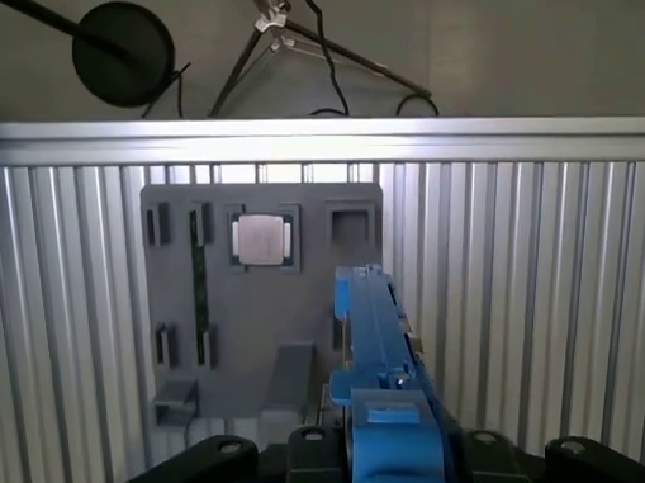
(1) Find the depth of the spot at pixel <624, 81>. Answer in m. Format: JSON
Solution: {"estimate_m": 1.18}
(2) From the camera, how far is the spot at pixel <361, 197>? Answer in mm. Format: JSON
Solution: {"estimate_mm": 424}
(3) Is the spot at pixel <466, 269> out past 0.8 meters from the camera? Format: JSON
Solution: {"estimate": false}
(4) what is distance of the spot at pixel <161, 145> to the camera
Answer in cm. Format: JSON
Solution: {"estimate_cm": 43}
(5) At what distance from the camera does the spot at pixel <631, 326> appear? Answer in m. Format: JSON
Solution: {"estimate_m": 0.44}
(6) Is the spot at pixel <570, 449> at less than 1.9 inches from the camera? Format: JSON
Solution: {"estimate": false}
